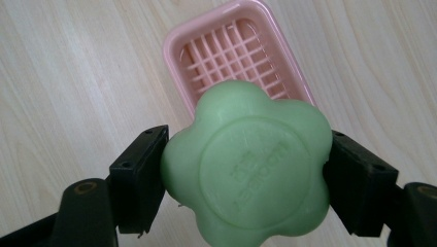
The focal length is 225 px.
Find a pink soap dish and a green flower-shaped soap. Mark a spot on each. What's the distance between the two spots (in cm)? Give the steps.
Pink soap dish: pixel (232, 50), depth ≈ 17.8 cm
Green flower-shaped soap: pixel (248, 167), depth ≈ 7.0 cm
Difference in the image plane ≈ 7.1 cm
Depth difference = 17.8 - 7.0 = 10.8 cm
Total distance = sqrt(difference in the image plane^2 + depth difference^2) = sqrt(7.1^2 + 10.8^2) = 12.9 cm
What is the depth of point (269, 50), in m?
0.171
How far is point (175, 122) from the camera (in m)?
0.191
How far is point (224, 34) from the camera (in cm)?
17.3
